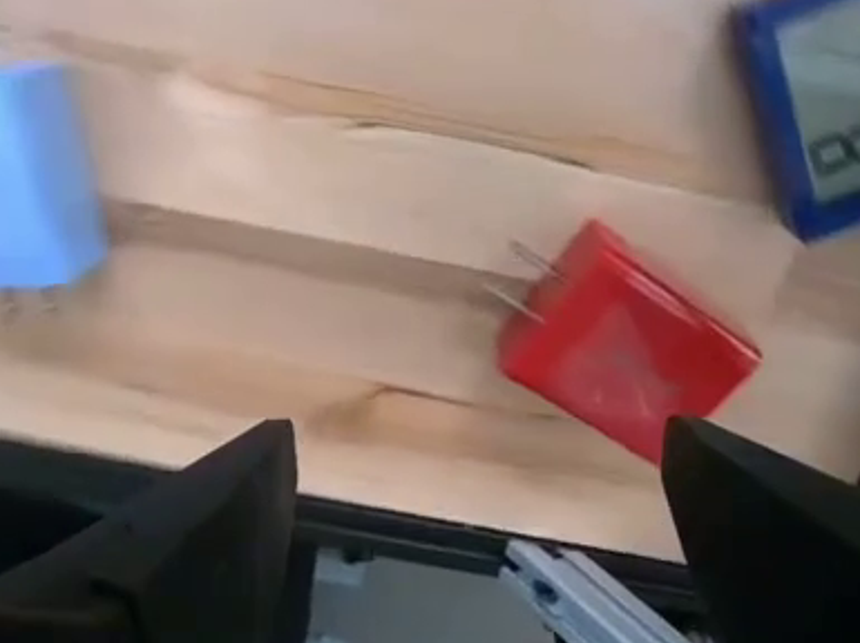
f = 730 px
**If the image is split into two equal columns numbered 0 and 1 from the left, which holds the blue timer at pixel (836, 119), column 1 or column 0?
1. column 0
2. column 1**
2

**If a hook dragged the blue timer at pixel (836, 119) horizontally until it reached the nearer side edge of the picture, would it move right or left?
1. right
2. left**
1

